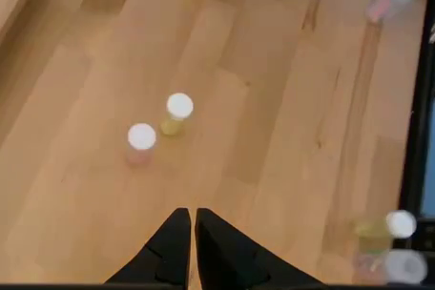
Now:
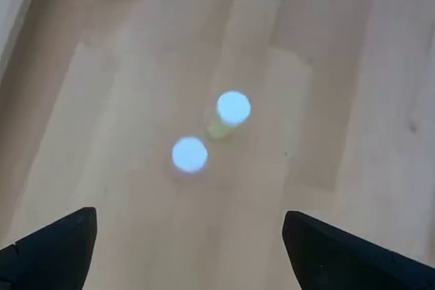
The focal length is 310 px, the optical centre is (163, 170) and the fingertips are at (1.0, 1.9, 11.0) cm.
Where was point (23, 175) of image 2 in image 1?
out of view
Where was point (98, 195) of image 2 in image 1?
[61, 170]
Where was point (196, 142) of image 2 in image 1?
[149, 128]
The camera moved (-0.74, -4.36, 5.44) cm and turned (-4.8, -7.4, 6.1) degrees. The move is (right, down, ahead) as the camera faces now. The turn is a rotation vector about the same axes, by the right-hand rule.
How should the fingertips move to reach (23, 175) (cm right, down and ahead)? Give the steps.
In image 1: out of view, so can't triangulate
Depth ≈ 29.0 cm
Right of the camera = (x − centre x) × depth / focal length = (23 − 163) × 29.0 / 310 = -13.1 cm
Down from the camera = (y − centre y) × depth / focal length = (175 − 170) × 29.0 / 310 = 0.5 cm
From the fingertips = (right, down, depth) − fingertips = (-13.1, 0.5, 29.0) − (1.0, 1.9, 11.0) = (-14.1, -1.4, 18.0) cm
Is that point where the fingertips would close? no
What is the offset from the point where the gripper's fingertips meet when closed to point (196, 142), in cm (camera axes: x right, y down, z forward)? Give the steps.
In image 1: (149, 128)
Lens distortion: small
Corrected for the turn = (149, 128) rotated by (4.8, 7.4, -6.1) degrees = (183, 101)
Disparity in y = 101 − 142 = -41 px
Pixels from centre = 101 − 170 = -69 px
Depth = (focal length × move down − pixels from centre × move ahead) / disparity = (310 × (-4.36) − (-69) × 5.44) / (-41) = (-1351.6 − (-375.36)) / (-41) = -976.24 / (-41) = 23.8 cm
Right of the camera = (x − centre x) × depth / focal length = (196 − 163) × 23.8 / 310 = 2.5 cm
Down from the camera = (y − centre y) × depth / focal length = (142 − 170) × 23.8 / 310 = -2.1 cm
From the fingertips = (right, down, depth) − fingertips = (2.5, -2.1, 23.8) − (1.0, 1.9, 11.0) = (1.5, -4.0, 12.8) cm
Is that point where the fingertips would close? no
